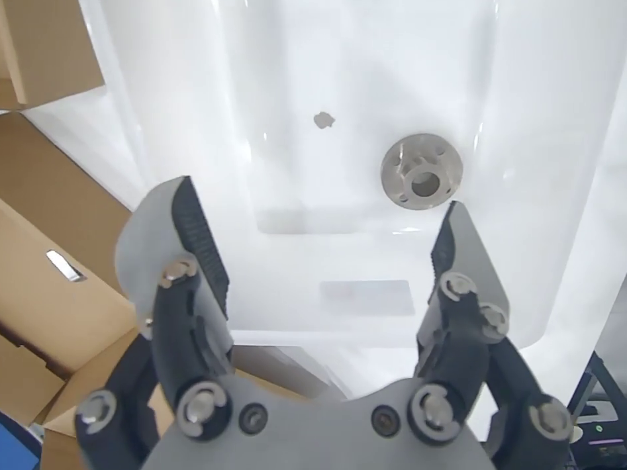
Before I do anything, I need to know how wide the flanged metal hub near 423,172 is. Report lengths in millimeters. 53mm.
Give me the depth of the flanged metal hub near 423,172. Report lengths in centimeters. 20.8cm.
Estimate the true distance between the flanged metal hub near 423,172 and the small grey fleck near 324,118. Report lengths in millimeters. 75mm.
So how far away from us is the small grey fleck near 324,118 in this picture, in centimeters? 21.4cm.
